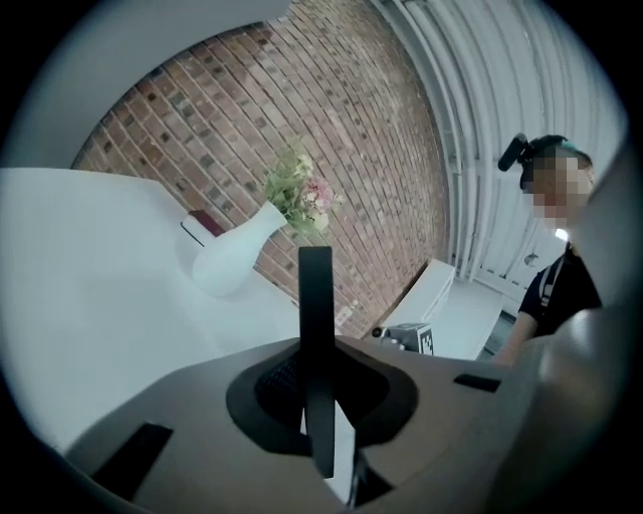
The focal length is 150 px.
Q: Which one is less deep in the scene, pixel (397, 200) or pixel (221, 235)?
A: pixel (221, 235)
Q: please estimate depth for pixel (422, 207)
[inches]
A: 43.4
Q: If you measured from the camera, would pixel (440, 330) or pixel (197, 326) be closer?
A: pixel (197, 326)
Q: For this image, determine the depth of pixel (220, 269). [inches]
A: 9.0
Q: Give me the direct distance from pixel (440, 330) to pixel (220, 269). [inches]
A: 109.2
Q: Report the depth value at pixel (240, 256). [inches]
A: 9.9
